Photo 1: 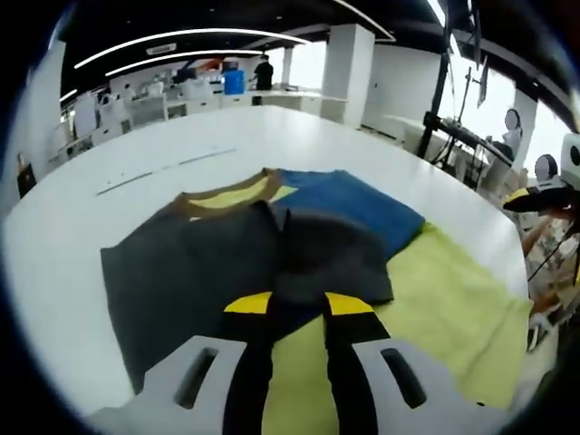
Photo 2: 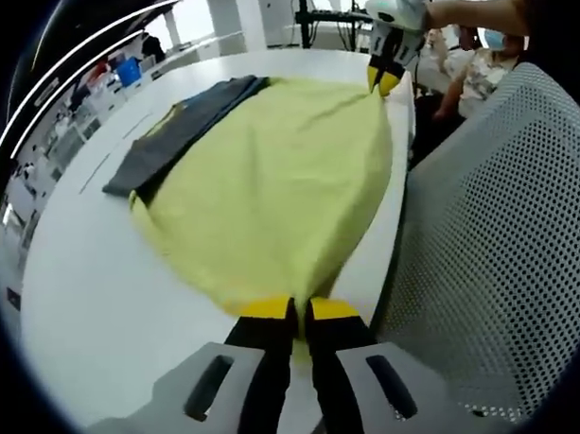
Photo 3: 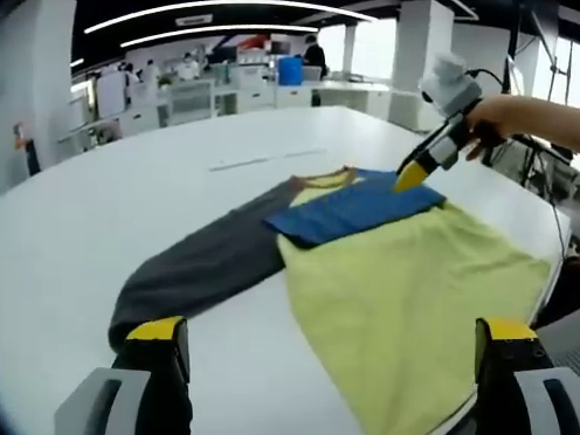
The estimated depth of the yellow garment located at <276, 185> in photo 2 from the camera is 175 millimetres.
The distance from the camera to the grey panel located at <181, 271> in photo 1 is 120 millimetres.
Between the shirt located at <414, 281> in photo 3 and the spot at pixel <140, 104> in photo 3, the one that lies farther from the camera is the spot at pixel <140, 104> in photo 3.
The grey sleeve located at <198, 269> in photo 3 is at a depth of 278 millimetres.
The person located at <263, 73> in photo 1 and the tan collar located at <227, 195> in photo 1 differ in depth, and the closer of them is the tan collar.
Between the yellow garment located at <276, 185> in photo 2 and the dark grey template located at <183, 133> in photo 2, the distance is 195 millimetres.
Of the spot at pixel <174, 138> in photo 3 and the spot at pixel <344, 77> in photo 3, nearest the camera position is the spot at pixel <174, 138> in photo 3.
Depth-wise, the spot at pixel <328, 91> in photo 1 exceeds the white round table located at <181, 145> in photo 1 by 3282 millimetres.
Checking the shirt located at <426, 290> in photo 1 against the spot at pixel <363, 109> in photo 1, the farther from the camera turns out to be the spot at pixel <363, 109> in photo 1.
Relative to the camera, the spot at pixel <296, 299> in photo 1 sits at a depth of 121 millimetres.
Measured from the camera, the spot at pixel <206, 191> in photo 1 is 215 millimetres away.
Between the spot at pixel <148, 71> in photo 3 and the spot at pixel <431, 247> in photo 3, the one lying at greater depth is the spot at pixel <148, 71> in photo 3.
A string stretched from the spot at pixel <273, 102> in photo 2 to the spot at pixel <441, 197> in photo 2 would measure 254 millimetres.
